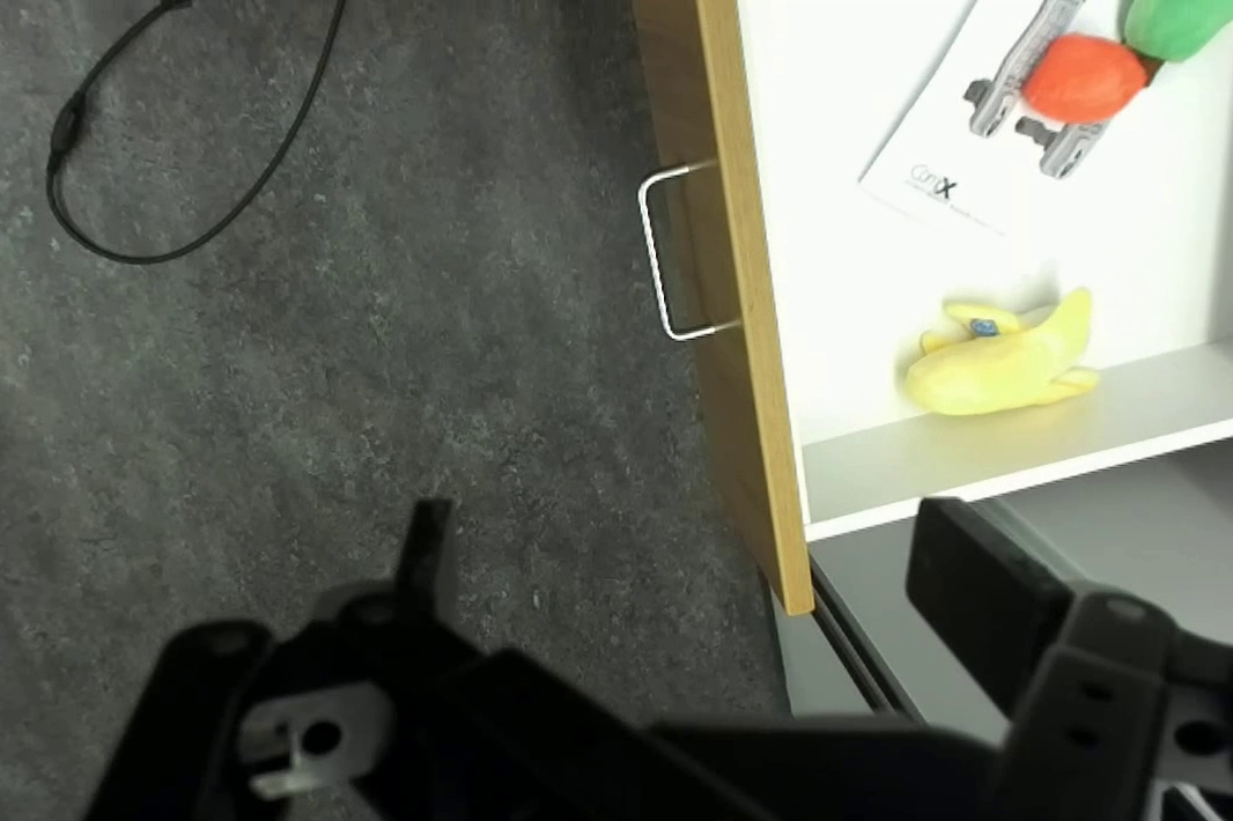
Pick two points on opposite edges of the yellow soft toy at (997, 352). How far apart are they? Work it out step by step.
Actual span ≈ 7.2 cm
Opposite edges: (993, 305), (1004, 411)
Apparent span = √((1004 - 993)² + (411 - 305)²) = 107 px
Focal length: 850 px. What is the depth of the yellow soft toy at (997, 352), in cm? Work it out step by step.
Distance = focal length · actual span / apparent span = 850 · 7.2 / 107 = 57.2 cm
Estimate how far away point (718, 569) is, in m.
1.626
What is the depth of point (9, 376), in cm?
138.4
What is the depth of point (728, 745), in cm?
9.3
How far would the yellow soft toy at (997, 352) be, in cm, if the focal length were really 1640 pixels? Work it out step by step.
Distance = focal length · actual span / apparent span = 1640 · 7.2 / 107 = 110.4 cm
